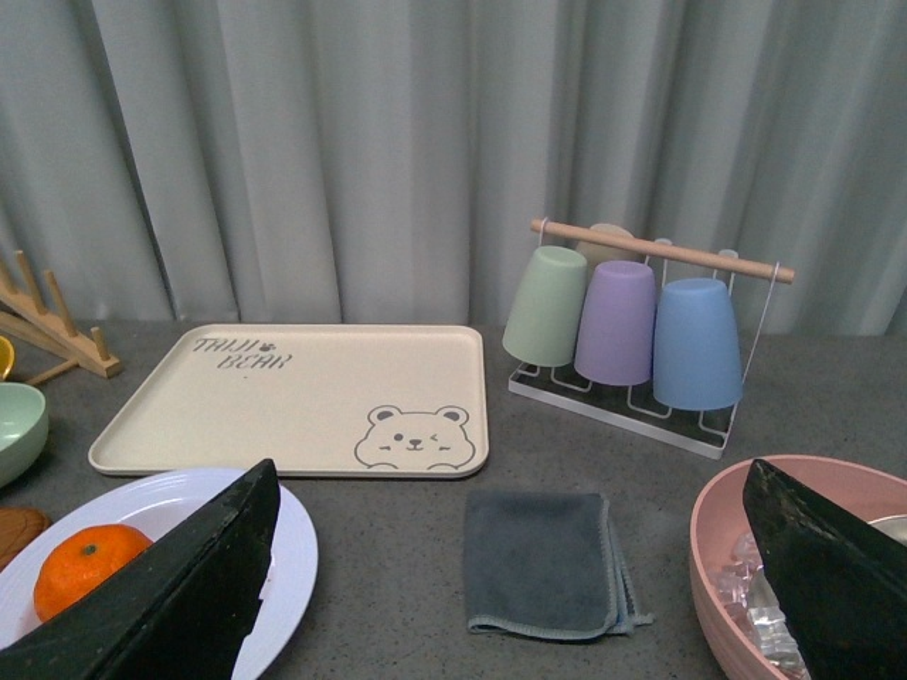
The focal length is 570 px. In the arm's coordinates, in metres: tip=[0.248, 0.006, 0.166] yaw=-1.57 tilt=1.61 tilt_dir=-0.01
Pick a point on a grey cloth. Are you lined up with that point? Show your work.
Grey cloth: pixel (546, 574)
Going straight down, the gripper lands: below the image
Offset right in the image ≈ 0.057 m
Offset up in the image ≈ 0.216 m
Image right, in the arm's axes = (cos(yaw), sin(yaw)) = (cos(-1.57), sin(-1.57)) = (0.001, -1.000)
Image up, in the arm's axes = (-sin(yaw), cos(yaw)) = (1.000, 0.001)
Move = offset right × image right + offset up × image up = 0.057 × (0.001, -1.000) + 0.216 × (1.000, 0.001) = (0.216, -0.057) m
Goal = tip + move = (0.248, 0.006) + (0.216, -0.057) = (0.464, -0.051) m
Distance to move = √(0.216² + (-0.057)²) = 0.223 m
Lined up (within 0.02 m)? 0.223 ≥ 0.02, so no
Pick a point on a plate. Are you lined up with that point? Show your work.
Plate: pixel (152, 503)
Going straight down, the gripper lands: below the image
Offset right in the image ≈ -0.256 m
Offset up in the image ≈ 0.264 m
Image right, in the arm's axes = (cos(yaw), sin(yaw)) = (cos(-1.57), sin(-1.57)) = (0.001, -1.000)
Image up, in the arm's axes = (-sin(yaw), cos(yaw)) = (1.000, 0.001)
Move = offset right × image right + offset up × image up = -0.256 × (0.001, -1.000) + 0.264 × (1.000, 0.001) = (0.264, 0.256) m
Goal = tip + move = (0.248, 0.006) + (0.264, 0.256) = (0.512, 0.262) m
Distance to move = √(0.264² + 0.256²) = 0.368 m
Lined up (within 0.02 m)? 0.368 ≥ 0.02, so no
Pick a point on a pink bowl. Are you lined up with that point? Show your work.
Pink bowl: pixel (873, 495)
Going straight down, the gripper lands: below the image
Offset right in the image ≈ 0.282 m
Offset up in the image ≈ 0.219 m
Image right, in the arm's axes = (cos(yaw), sin(yaw)) = (cos(-1.57), sin(-1.57)) = (0.001, -1.000)
Image up, in the arm's axes = (-sin(yaw), cos(yaw)) = (1.000, 0.001)
Move = offset right × image right + offset up × image up = 0.282 × (0.001, -1.000) + 0.219 × (1.000, 0.001) = (0.219, -0.282) m
Goal = tip + move = (0.248, 0.006) + (0.219, -0.282) = (0.467, -0.276) m
Distance to move = √(0.219² + (-0.282)²) = 0.357 m
Lined up (within 0.02 m)? 0.357 ≥ 0.02, so no
